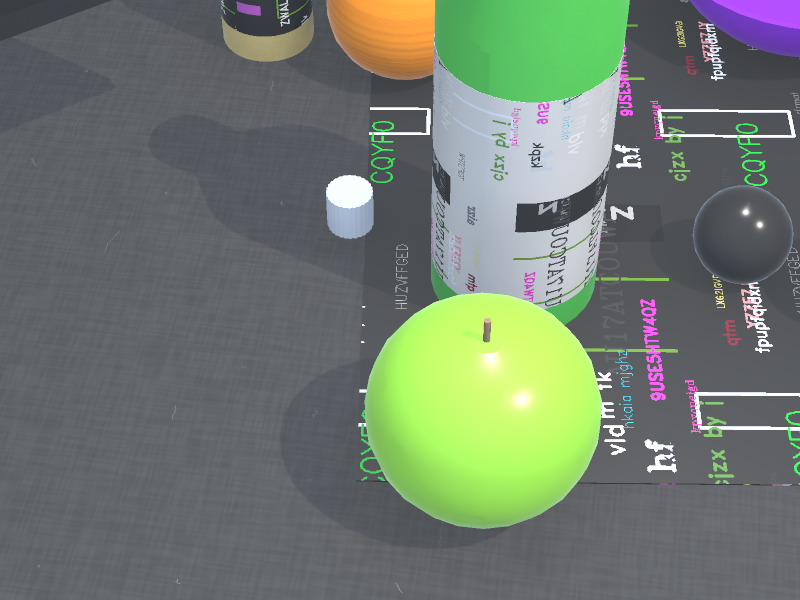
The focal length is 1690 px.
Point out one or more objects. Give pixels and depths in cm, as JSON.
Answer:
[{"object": "cap", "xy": [349, 206], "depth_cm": 69.7}]

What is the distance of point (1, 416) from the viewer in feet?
2.132

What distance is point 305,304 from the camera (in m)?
0.687

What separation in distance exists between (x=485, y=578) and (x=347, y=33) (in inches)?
10.45

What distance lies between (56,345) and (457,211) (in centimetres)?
17.1

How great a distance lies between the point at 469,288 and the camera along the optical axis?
661 millimetres

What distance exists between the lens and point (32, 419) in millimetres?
649

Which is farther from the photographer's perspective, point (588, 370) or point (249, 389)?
point (249, 389)

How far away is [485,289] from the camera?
657 millimetres

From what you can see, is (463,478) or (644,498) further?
(644,498)

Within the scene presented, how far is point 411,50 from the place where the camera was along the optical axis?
73.8 centimetres

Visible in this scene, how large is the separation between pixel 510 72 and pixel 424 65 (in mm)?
180

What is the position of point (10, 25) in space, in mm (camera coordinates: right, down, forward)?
(-141, -100, 614)

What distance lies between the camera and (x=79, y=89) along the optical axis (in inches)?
30.47

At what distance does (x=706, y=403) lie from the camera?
652 mm

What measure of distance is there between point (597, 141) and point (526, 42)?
0.201 feet

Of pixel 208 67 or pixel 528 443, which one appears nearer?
pixel 528 443

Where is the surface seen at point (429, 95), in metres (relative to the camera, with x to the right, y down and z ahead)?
(0.013, -0.093, 0.769)
